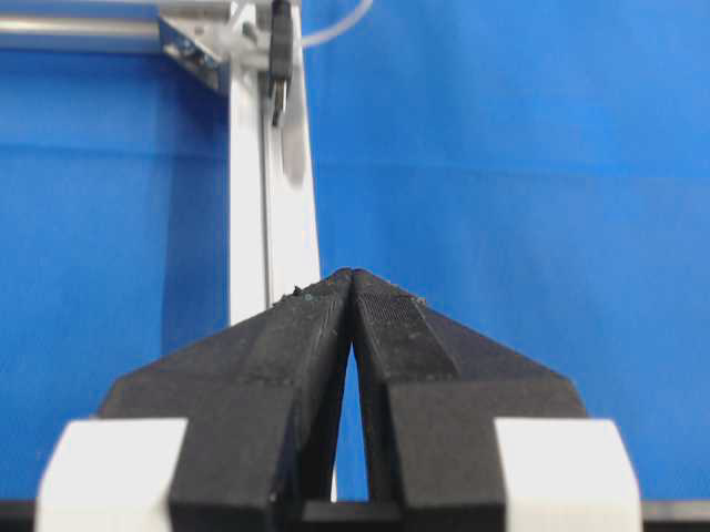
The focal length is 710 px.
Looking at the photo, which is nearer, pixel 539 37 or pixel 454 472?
pixel 454 472

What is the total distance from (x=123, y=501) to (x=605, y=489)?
0.042 metres

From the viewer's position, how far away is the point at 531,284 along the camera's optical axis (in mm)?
278

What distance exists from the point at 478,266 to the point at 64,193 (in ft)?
0.534

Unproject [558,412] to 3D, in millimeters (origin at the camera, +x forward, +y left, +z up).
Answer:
(70, -22, -15)

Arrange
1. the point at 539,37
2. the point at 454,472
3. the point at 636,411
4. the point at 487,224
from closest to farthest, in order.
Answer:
the point at 454,472, the point at 636,411, the point at 487,224, the point at 539,37

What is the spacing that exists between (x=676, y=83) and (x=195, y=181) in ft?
0.831

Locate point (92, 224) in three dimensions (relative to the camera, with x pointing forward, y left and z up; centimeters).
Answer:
(26.3, 9.3, 1.4)

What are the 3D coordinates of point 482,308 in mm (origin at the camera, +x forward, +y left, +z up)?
(268, -53, -18)

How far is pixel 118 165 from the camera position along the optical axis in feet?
0.921

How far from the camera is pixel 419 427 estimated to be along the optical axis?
0.225 feet

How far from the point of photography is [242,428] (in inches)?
2.70

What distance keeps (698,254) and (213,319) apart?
0.205m

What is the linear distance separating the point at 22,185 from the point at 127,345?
0.267 ft

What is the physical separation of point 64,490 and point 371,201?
0.236 meters

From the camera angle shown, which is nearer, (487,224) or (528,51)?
(487,224)

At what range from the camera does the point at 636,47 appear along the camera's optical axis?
37.7cm

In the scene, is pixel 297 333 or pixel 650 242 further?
pixel 650 242

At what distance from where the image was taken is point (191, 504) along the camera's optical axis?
0.198 feet

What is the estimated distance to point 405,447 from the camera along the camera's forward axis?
6.6 centimetres

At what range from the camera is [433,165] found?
0.306m

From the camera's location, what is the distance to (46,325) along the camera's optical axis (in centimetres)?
23.8

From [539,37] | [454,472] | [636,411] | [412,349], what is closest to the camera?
[454,472]
